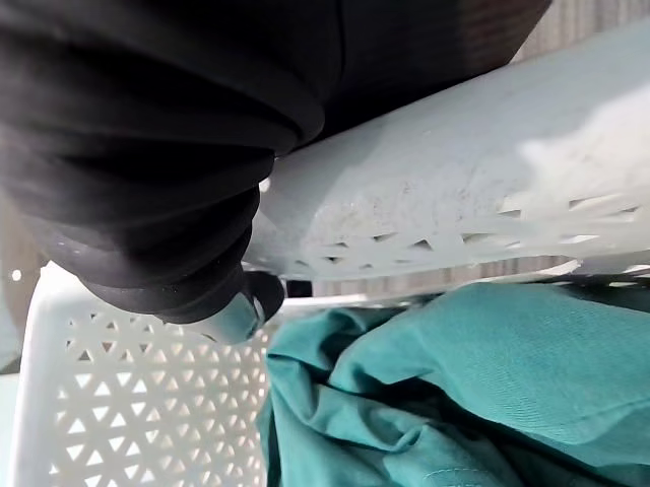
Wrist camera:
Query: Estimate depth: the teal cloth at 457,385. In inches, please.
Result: 4.0 inches.
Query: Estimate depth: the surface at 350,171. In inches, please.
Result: 2.8 inches.
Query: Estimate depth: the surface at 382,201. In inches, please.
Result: 2.8 inches.
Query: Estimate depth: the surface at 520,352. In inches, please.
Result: 3.6 inches.
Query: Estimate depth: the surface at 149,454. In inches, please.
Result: 5.9 inches.
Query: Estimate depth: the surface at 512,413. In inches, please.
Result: 3.6 inches.
